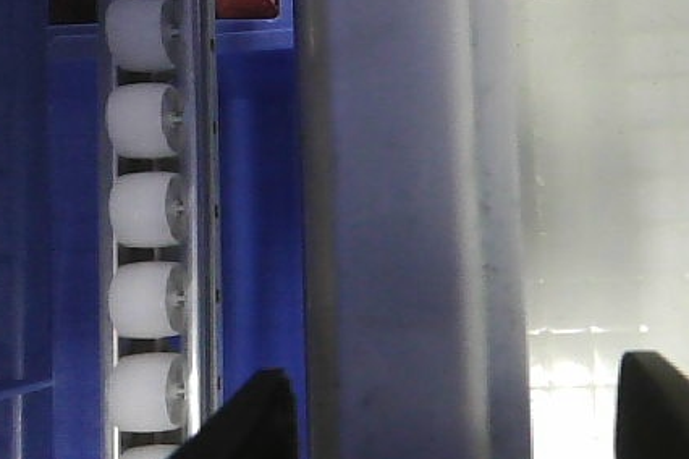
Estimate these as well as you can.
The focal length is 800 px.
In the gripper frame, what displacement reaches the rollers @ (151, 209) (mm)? Go 114 mm to the left, 43 mm down and 193 mm forward.
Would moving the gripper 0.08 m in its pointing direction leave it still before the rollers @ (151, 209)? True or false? True.
